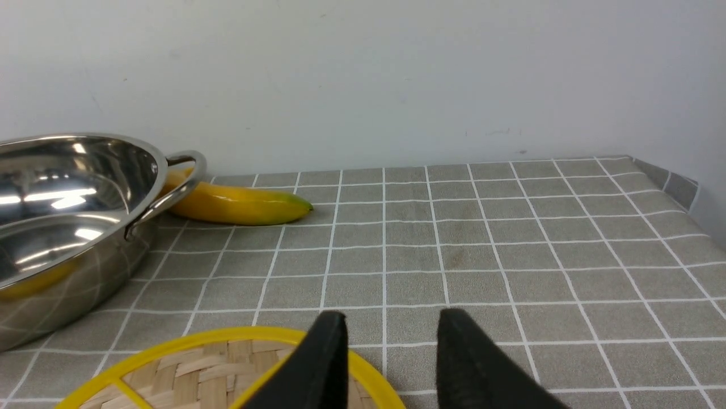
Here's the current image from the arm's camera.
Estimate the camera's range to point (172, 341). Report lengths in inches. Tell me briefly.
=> 13.5 inches or so.
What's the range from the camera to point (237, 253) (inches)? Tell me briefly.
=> Roughly 17.8 inches from the viewpoint.
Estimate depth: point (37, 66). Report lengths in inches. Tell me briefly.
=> Around 21.0 inches.
